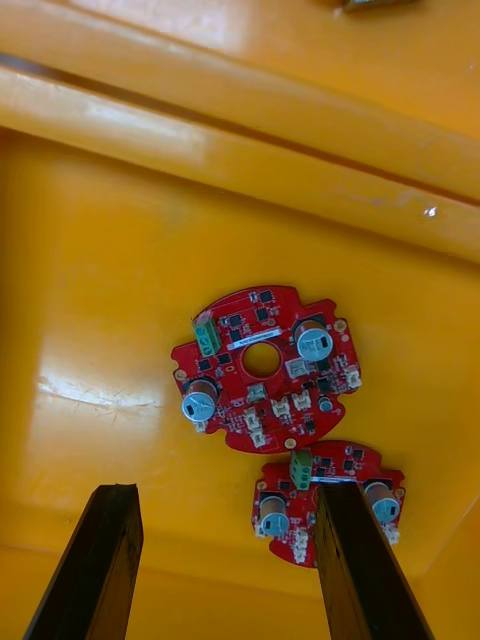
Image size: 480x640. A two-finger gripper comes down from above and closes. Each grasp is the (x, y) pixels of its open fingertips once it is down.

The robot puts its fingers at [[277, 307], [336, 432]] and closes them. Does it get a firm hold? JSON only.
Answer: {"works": true}

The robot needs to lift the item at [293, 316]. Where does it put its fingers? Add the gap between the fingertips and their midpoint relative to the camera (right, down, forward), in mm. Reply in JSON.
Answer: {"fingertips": [[190, 429], [352, 413]], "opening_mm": 90, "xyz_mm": [22, 62, 217]}

